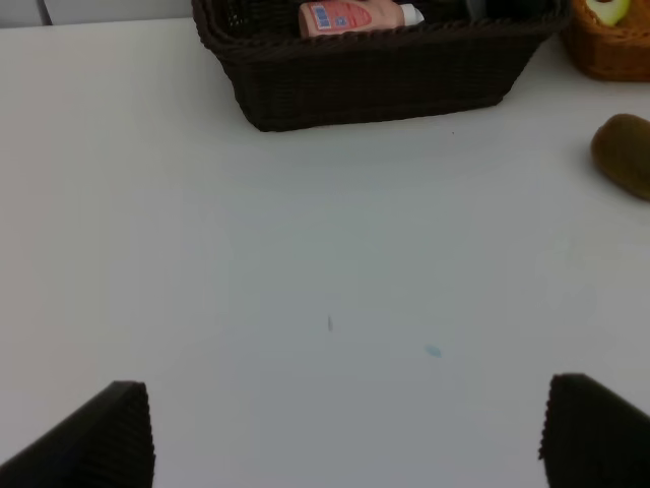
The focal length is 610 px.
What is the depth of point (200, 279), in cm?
44.7
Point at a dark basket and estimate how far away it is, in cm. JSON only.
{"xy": [376, 81], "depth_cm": 51.0}
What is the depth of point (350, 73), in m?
0.494
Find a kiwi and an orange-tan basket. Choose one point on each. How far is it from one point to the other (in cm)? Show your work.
Kiwi: at (625, 151), depth ≈ 49.8 cm
Orange-tan basket: at (610, 56), depth ≈ 56.2 cm
Offset across the image ≈ 9.8 cm
Depth offset = 56.2 - 49.8 = 6.4 cm
Distance = sqrt(offset across the image^2 + depth offset^2) = sqrt(9.8^2 + 6.4^2) = 11.7 cm
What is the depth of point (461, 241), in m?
0.479
